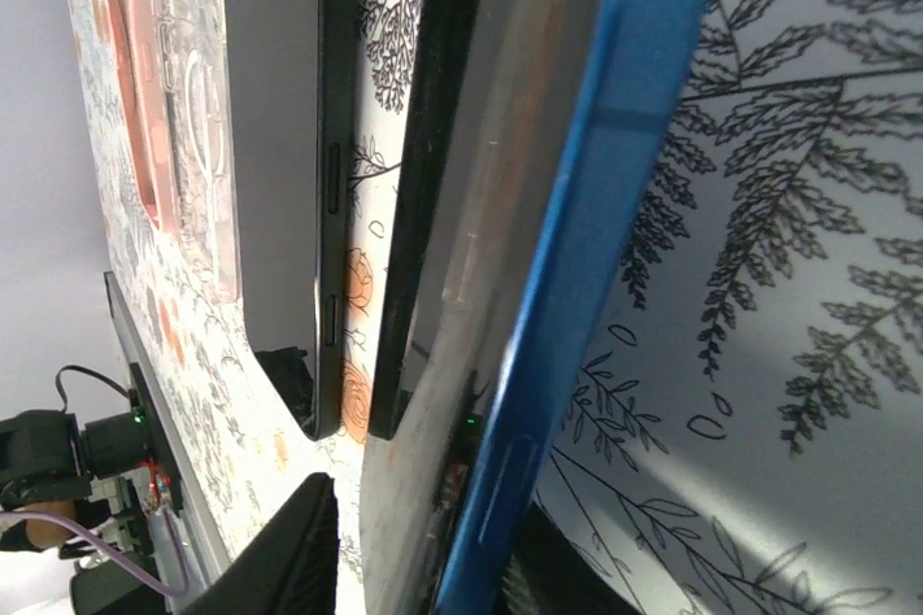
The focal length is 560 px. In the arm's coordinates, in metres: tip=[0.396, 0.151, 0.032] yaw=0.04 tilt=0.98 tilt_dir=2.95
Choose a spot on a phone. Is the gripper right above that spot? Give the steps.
Phone: pixel (292, 30)
Spot straight below the gripper: (521, 463)
Gap right in the picture ≈ -0.071 m
Gap up in the picture ≈ 0.090 m
Picture right, in the arm's axes = (cos(yaw), sin(yaw)) = (cos(0.04), sin(0.04)) = (0.999, 0.040)
Picture up, in the arm's axes = (-sin(yaw), cos(yaw)) = (-0.040, 0.999)
Move = gap right × picture right + gap up × picture up = -0.071 × (0.999, 0.040) + 0.090 × (-0.040, 0.999) = (-0.075, 0.087) m
Target = tip + move = (0.396, 0.151) + (-0.075, 0.087) = (0.321, 0.238) m
Distance to move = √((-0.075)² + 0.087²) = 0.115 m
Lined up (within 0.02 m)? 0.115 ≥ 0.02, so no
